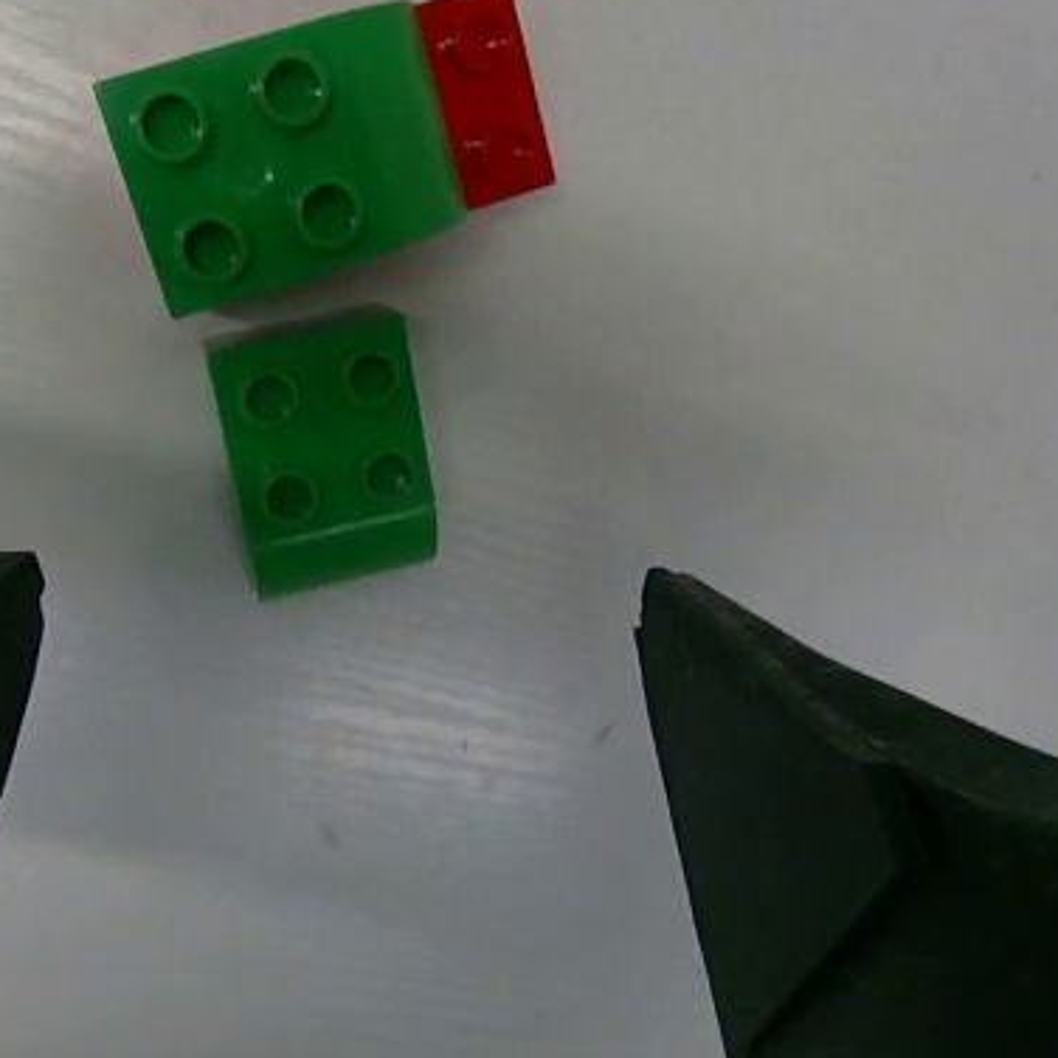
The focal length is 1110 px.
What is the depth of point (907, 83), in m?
0.20
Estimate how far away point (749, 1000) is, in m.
0.10
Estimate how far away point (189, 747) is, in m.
0.20
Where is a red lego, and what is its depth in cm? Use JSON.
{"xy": [474, 35], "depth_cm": 16.5}
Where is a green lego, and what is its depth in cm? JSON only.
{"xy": [285, 158], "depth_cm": 14.5}
